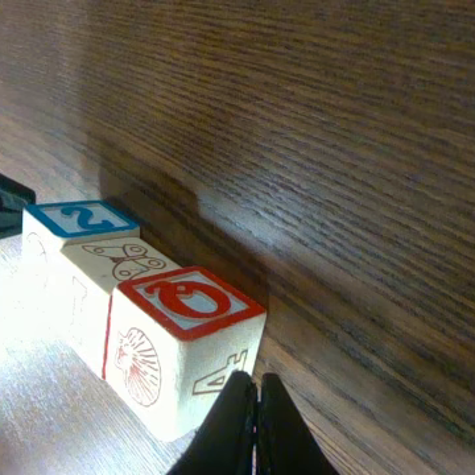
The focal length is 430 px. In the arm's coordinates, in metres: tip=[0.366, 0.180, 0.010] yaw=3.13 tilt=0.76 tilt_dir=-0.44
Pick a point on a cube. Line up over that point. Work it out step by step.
Cube: at (186, 323)
Spot straight below the gripper: (304, 363)
Gap right in the image ~ -0.018 m
Gap up in the image ~ 0.013 m
Image right, in the arm's axes = (cos(yaw), sin(yaw)) = (cos(3.13), sin(3.13)) = (-1.000, 0.012)
Image up, in the arm's axes = (-sin(yaw), cos(yaw)) = (-0.012, -1.000)
Move = gap right * image right + gap up * image up = -0.018 * (-1.000, 0.012) + 0.013 * (-0.012, -1.000) = (0.018, -0.013) m
Goal = tip + move = (0.366, 0.180) + (0.018, -0.013) = (0.384, 0.167) m
Length of the move = sqrt(0.018**2 + (-0.013)**2) = 0.022 m
Lined up already (within 0.02 m)? 0.022 >= 0.02, so no
